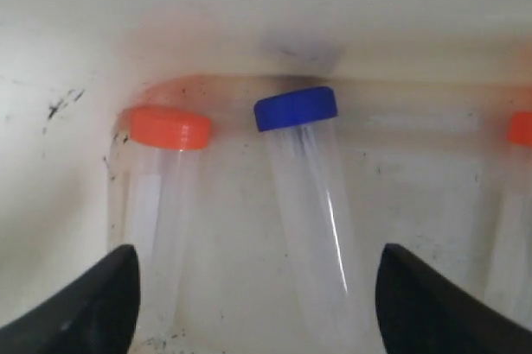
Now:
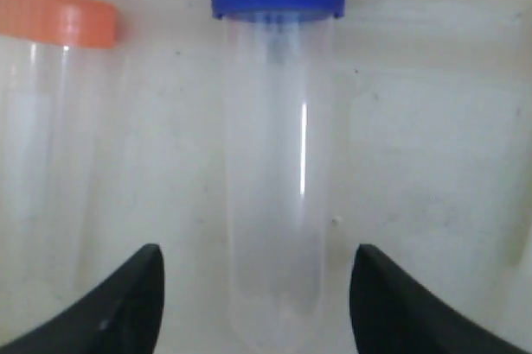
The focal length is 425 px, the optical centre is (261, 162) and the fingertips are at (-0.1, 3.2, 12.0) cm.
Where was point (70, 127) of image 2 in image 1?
[178, 200]
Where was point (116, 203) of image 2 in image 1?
[207, 248]
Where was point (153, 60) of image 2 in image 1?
[230, 151]
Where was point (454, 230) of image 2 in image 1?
[440, 260]
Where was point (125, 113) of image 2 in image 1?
[212, 188]
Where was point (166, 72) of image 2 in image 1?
[238, 159]
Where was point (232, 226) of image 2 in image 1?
[290, 261]
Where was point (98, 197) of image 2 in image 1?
[195, 245]
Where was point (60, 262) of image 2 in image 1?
[166, 291]
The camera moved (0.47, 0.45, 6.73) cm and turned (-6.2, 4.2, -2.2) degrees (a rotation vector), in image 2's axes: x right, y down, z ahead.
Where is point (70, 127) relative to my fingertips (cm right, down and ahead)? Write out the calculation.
Same point in image 1: (178, 200)
Lens distortion: small
Without the rotation = (178, 200) rotated by (6.2, -4.2, 2.2) degrees = (145, 150)
Shift in x = 145 - 70 = 75 px
Pixels from centre = 145 - 261 = -116 px
Depth = (focal length * move right - pixels from centre * move ahead) / shift = (425 * 0.47 - (-116) * 6.73) / 75 = (199.75 - (-780.68)) / 75 = 980.43 / 75 = 13.1 cm
Right of the camera = (x - centre x) * depth / focal length = (70 - 261) * 13.1 / 425 = -5.9 cm
Down from the camera = (y - centre y) * depth / focal length = (127 - 162) * 13.1 / 425 = -1.1 cm
Offset = (right, down, depth) - fingertips = (-5.9, -1.1, 13.1) - (-0.1, 3.2, 12.0) = (-5.8, -4.3, 1.1) cm
Between the fingers? no
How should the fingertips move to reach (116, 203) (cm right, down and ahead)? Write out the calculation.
Same point in image 1: (207, 248)
Lens distortion: small
Without the rotation = (207, 248) rotated by (6.2, -4.2, 2.2) degrees = (174, 199)
Shift in x = 174 - 116 = 58 px
Pixels from centre = 174 - 261 = -87 px
Depth = (focal length * move right - pixels from centre * move ahead) / shift = (425 * 0.47 - (-87) * 6.73) / 58 = (199.75 - (-585.51)) / 58 = 785.26 / 58 = 13.5 cm
Right of the camera = (x - centre x) * depth / focal length = (116 - 261) * 13.5 / 425 = -4.6 cm
Down from the camera = (y - centre y) * depth / focal length = (203 - 162) * 13.5 / 425 = 1.3 cm
Offset = (right, down, depth) - fingertips = (-4.6, 1.3, 13.5) - (-0.1, 3.2, 12.0) = (-4.5, -1.9, 1.5) cm
Between the fingers? no
